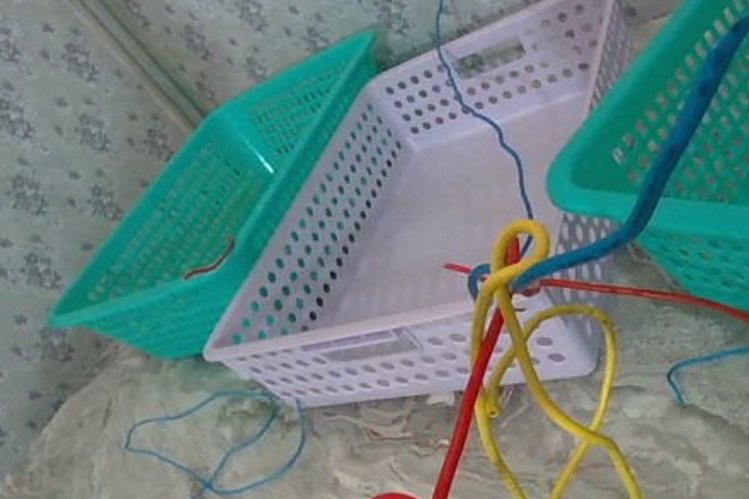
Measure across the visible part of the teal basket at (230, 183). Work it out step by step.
Physical size ≈ 36.7 cm
Edge pixels: (120, 340), (343, 41)
Apparent size = √((343 - 120)² + (340 - 41)²) = 373 px
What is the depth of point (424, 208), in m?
0.577
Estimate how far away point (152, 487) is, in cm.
51.8
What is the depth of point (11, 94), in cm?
74.8
